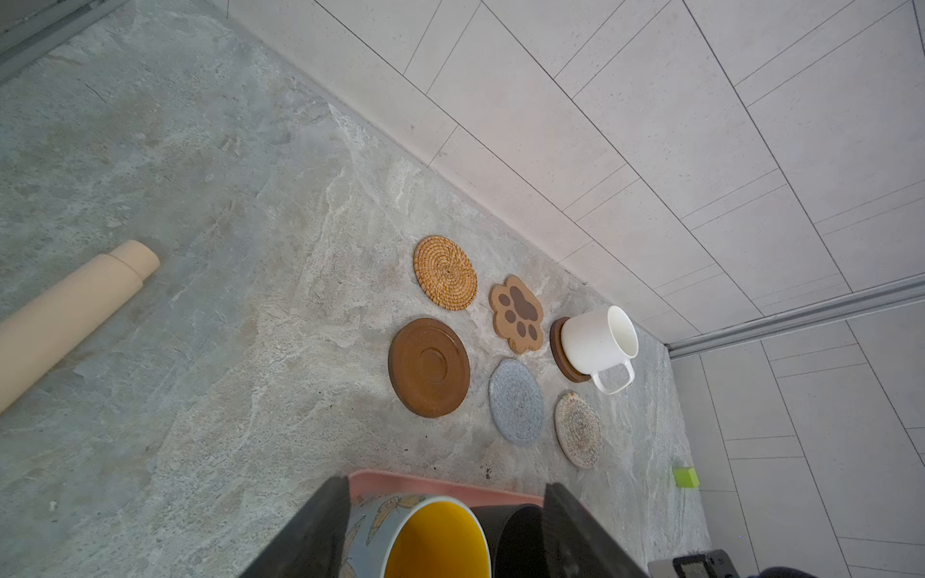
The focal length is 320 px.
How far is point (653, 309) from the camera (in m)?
0.783
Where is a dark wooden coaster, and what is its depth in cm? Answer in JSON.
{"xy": [429, 358], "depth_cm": 38.9}
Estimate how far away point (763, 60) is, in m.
0.380
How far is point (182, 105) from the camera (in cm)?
32.7
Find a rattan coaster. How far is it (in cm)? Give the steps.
Position in the image: (444, 271)
Opposite edges: (427, 237), (463, 308)
Apparent size = √((463 - 427)² + (308 - 237)²) = 80 px
Physical size ≈ 10.7 cm
Depth = focal length × physical size / apparent size = 320 × 10.7 / 80 = 42.8 cm
